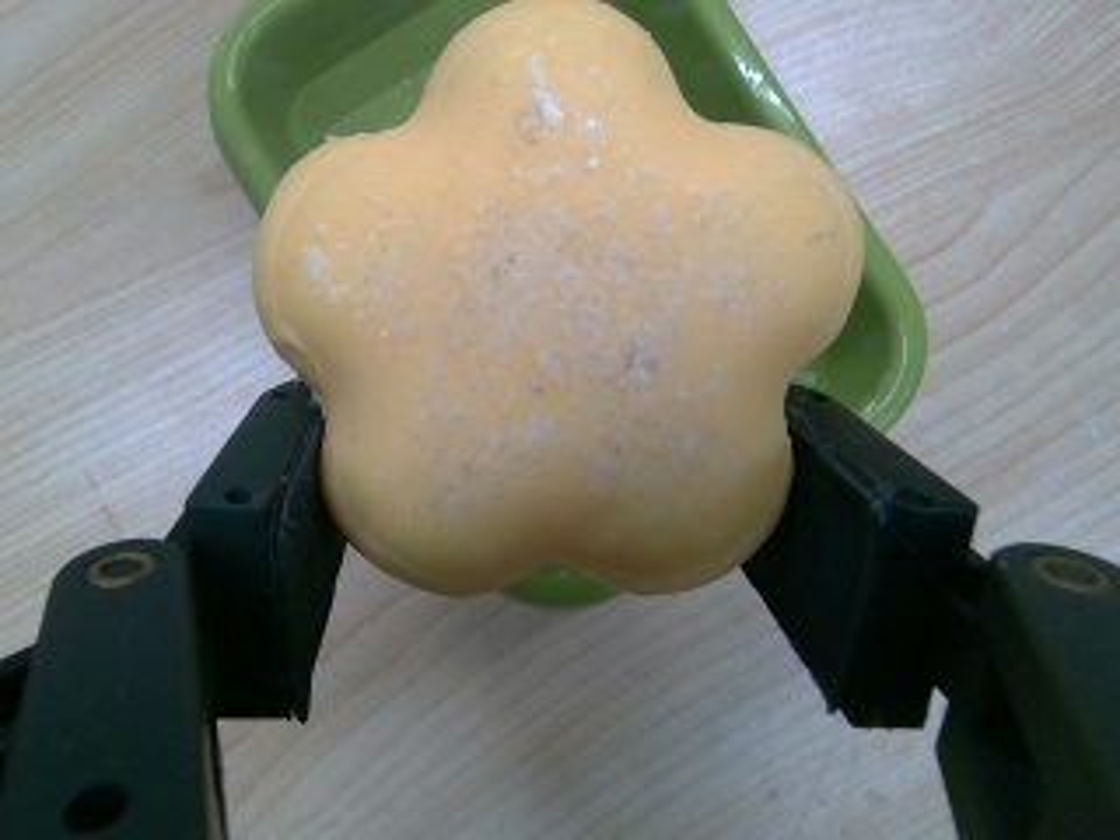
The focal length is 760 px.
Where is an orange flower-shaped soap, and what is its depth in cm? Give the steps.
Position in the image: (561, 260)
Endpoints: (311, 154), (784, 496)
Span in the image = √((784 - 311)² + (496 - 154)²) = 584 px
Actual span ≈ 6.4 cm
Distance from the camera = focal length × actual span / span in the image = 760 × 6.4 / 584 = 8.3 cm
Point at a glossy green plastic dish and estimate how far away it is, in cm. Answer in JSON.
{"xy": [320, 68], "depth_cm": 16.0}
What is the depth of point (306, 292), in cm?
7.8
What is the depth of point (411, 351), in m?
0.077
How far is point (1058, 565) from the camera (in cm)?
6.9
